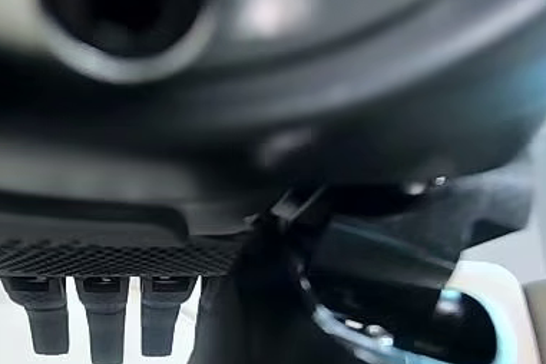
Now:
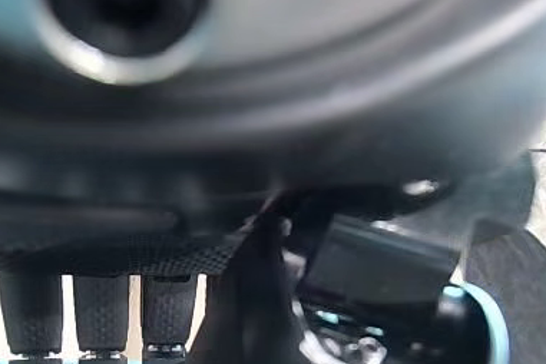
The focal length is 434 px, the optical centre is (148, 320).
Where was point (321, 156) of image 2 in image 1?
on the gripper
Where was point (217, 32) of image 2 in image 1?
moved
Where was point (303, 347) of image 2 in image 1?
moved
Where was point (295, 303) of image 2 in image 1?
moved
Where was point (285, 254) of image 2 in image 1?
moved
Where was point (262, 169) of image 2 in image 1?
on the gripper
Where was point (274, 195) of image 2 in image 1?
on the gripper
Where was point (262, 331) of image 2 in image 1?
on the gripper
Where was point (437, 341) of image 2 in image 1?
on the gripper
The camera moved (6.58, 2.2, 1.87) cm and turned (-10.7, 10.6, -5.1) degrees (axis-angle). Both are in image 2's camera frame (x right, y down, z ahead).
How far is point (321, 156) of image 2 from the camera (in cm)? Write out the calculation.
Same point in image 1: it moves with the camera, so can't triangulate
Depth by eye: about 5.6 cm
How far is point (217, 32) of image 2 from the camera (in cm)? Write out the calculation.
Same point in image 1: it moved, so can't triangulate
Depth by eye: about 4.6 cm
